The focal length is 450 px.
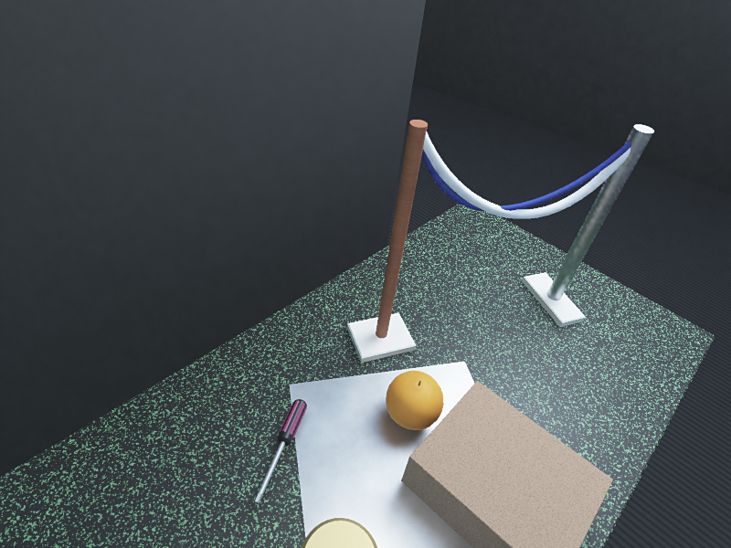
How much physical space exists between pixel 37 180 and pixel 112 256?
0.553ft

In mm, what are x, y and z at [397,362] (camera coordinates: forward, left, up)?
(698, -49, -137)

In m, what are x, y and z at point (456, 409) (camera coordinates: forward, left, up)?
(0.569, -0.115, -0.171)

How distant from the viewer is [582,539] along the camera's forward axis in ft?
1.54

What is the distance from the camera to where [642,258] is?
7.890 ft

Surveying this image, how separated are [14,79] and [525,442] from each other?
2.412 ft

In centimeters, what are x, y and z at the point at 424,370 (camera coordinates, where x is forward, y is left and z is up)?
(69.1, -9.0, -14.8)

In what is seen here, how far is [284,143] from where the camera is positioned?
2.825 ft

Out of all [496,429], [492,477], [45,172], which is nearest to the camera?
[492,477]

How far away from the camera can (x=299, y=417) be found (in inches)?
23.55

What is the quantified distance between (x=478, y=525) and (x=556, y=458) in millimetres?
126

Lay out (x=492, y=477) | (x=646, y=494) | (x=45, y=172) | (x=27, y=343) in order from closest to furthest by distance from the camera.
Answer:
(x=492, y=477), (x=45, y=172), (x=27, y=343), (x=646, y=494)

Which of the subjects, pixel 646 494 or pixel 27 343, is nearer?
pixel 27 343

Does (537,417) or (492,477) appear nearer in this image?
(492,477)

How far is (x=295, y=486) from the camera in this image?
550 mm

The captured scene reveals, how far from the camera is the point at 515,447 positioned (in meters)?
0.54

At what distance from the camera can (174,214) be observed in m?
0.77

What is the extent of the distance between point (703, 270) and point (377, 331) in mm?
2431

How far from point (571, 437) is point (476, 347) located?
0.18 meters

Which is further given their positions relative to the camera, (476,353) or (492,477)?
(476,353)

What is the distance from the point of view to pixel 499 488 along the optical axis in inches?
19.75

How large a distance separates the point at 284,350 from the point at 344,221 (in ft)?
1.69

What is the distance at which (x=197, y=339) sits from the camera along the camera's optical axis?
38.76 inches
